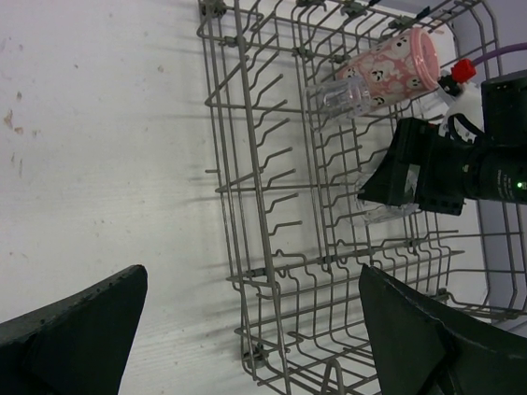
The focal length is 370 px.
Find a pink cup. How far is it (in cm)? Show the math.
Position in the image: (399, 69)
Opposite edges: (378, 46), (404, 99)
Size in the image = sqrt((404 - 378)**2 + (99 - 46)**2) = 59 px
Actual size ~ 8.1 cm
Depth = focal length * actual size / size in the image = 370 * 8.1 / 59 = 50.8 cm
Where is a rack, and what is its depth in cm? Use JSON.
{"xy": [285, 175], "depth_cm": 54.7}
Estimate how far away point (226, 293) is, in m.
0.50
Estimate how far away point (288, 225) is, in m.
0.55
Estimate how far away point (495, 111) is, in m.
0.32
